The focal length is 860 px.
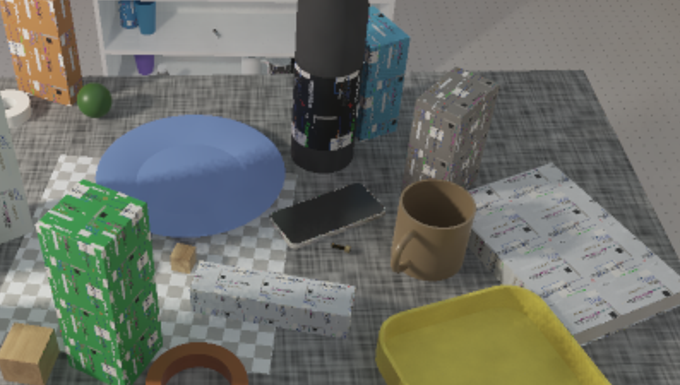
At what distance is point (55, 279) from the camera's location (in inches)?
32.26

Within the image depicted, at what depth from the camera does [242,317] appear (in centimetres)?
98.3

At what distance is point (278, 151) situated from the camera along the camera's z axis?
1204 millimetres

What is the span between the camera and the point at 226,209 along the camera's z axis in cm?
111.9

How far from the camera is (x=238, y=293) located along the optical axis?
38.01 inches

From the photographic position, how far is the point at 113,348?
85.1 cm

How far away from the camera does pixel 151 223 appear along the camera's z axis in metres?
1.082

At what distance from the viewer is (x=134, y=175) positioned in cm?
116.1

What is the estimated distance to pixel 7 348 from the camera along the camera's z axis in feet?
2.882
